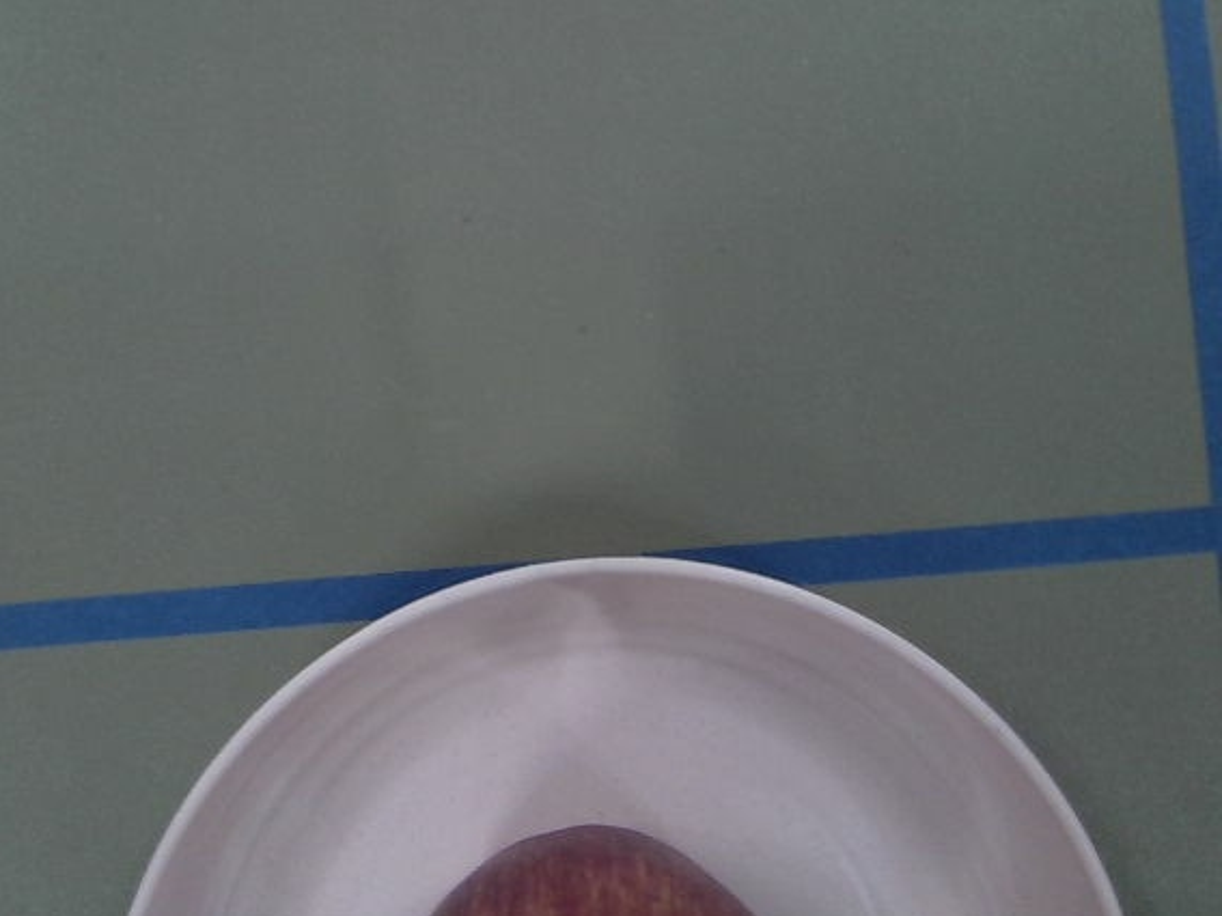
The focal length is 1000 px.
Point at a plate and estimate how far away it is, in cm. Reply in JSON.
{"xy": [707, 708], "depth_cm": 21.0}
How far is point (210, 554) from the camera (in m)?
0.22
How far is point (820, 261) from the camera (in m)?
0.22
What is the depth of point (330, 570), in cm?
22.0
